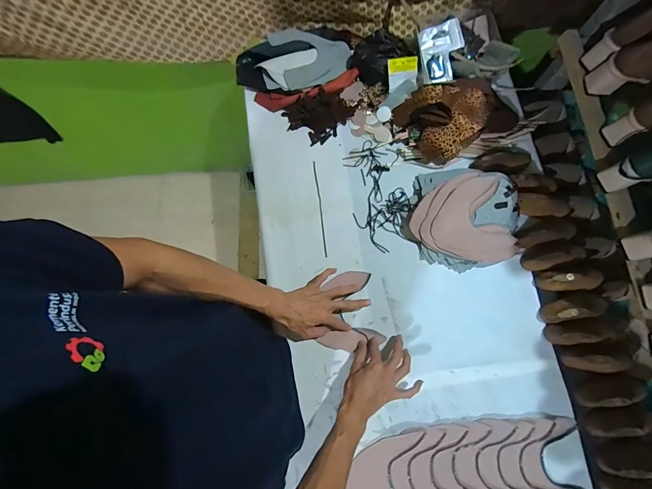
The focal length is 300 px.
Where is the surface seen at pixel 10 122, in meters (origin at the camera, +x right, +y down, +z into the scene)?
(-1.232, -0.477, 1.170)

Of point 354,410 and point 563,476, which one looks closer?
point 354,410

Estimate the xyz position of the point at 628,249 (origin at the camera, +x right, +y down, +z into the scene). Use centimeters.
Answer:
(55.2, 0.8, 54.7)

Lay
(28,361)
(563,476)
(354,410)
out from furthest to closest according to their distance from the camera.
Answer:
(563,476) → (354,410) → (28,361)

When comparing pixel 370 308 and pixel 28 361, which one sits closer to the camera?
pixel 28 361

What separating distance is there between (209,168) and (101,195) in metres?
0.578

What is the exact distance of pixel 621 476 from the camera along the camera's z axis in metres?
0.546

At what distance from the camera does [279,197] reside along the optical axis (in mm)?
723

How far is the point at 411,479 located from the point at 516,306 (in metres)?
0.409

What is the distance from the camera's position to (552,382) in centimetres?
60.9

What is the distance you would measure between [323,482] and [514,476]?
1.381 feet

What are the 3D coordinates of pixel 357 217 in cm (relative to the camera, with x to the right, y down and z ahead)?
(7.4, -6.2, 69.9)

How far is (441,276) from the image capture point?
664mm

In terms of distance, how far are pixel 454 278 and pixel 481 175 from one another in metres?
0.233

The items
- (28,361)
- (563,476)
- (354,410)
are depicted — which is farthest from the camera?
(563,476)

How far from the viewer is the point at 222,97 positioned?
42.91 inches

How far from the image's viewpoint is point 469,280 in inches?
26.00

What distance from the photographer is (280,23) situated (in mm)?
812

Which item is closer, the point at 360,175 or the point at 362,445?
the point at 362,445

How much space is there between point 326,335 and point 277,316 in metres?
0.147

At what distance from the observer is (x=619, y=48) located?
22.80 inches

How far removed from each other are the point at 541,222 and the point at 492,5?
1.961 ft

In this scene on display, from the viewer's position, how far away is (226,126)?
126.3 cm
